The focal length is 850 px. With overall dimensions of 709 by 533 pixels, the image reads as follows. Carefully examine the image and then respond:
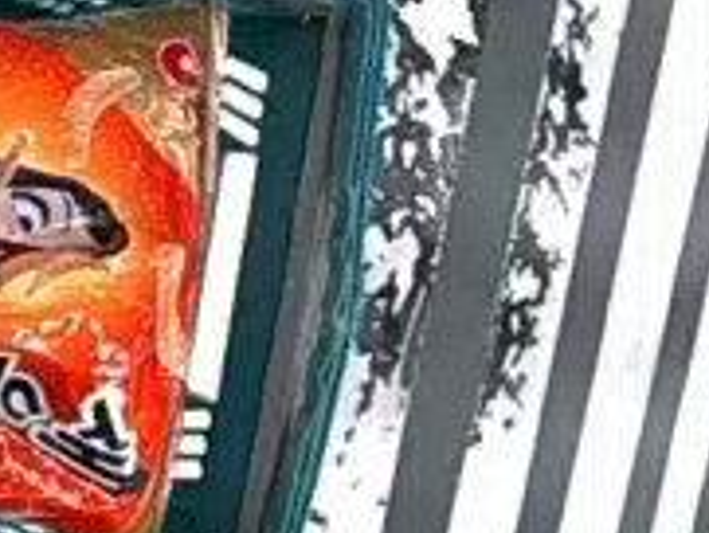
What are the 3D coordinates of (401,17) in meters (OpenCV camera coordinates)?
(0.088, -0.513, 1.800)

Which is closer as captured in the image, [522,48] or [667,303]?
[522,48]

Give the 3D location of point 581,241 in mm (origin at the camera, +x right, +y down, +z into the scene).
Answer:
(649, -76, 2686)

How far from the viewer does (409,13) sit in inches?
71.80

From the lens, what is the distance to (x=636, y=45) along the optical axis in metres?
2.743

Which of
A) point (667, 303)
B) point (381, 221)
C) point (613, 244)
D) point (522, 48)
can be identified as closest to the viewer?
point (381, 221)

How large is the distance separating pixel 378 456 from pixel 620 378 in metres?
1.395

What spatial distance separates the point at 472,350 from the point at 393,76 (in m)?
0.800

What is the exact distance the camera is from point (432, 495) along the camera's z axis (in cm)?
226.5

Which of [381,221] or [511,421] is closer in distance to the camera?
[381,221]

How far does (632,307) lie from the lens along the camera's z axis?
309.6 cm

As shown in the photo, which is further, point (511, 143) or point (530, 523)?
point (530, 523)

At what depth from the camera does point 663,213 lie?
317.2 cm

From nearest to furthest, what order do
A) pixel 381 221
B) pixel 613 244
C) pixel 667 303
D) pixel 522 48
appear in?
1. pixel 381 221
2. pixel 522 48
3. pixel 613 244
4. pixel 667 303

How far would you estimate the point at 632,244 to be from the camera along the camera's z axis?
9.824 ft

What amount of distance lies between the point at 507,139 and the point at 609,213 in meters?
0.707

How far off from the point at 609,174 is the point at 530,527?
3.630 ft

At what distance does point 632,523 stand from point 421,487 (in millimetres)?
1650

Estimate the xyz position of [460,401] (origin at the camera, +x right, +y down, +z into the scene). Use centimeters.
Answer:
(25.9, 34.9, 228.6)

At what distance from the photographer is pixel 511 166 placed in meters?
2.270

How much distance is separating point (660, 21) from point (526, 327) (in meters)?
1.090

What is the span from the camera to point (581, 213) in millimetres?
2652

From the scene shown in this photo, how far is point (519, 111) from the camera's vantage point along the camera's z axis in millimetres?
2254
